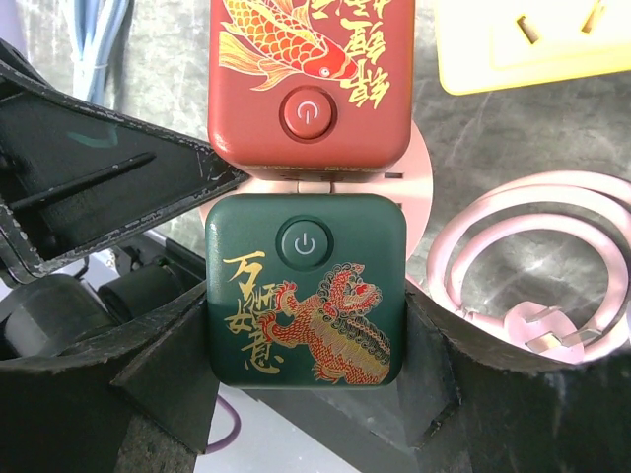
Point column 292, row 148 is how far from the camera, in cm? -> 10.4 cm
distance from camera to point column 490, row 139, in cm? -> 18.8 cm
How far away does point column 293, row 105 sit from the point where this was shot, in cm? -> 10.1 cm
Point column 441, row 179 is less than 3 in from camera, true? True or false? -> False
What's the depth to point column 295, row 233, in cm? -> 10.9 cm
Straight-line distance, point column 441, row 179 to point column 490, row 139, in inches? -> 1.3 in
